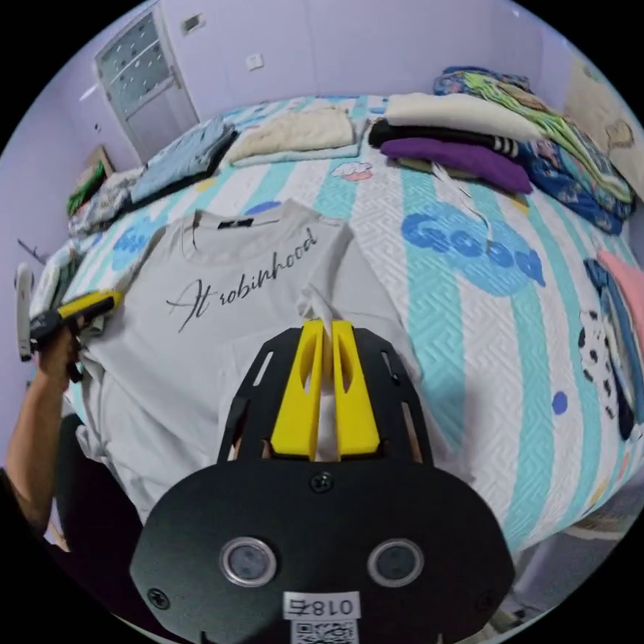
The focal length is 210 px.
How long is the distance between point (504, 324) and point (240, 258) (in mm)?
298

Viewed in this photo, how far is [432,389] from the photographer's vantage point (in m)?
0.146

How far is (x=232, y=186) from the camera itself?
1.061 ft

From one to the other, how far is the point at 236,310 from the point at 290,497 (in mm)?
182

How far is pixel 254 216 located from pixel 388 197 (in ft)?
0.620

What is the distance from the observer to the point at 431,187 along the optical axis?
259 mm

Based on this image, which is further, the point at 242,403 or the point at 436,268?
the point at 436,268

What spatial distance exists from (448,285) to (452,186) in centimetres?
21.6

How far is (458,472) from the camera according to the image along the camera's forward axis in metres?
0.113

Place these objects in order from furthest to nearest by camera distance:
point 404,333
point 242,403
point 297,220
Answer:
point 297,220 > point 404,333 > point 242,403

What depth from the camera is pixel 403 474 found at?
0.145ft

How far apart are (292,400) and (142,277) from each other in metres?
0.330

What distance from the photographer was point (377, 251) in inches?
8.46

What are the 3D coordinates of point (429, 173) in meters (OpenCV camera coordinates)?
(0.185, -0.257, 0.274)

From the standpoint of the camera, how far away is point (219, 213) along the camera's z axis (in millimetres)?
290

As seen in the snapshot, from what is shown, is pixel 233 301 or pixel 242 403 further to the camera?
pixel 233 301

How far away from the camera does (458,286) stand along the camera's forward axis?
0.185 metres

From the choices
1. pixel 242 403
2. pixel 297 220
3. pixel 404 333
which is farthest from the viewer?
pixel 297 220

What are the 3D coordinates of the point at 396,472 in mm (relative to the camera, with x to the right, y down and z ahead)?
(20, 41, 45)

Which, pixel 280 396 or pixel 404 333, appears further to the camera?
pixel 404 333

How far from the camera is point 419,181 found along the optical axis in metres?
0.267

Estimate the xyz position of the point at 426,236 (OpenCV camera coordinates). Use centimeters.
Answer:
(12.6, -10.5, 21.9)

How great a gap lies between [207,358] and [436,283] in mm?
239
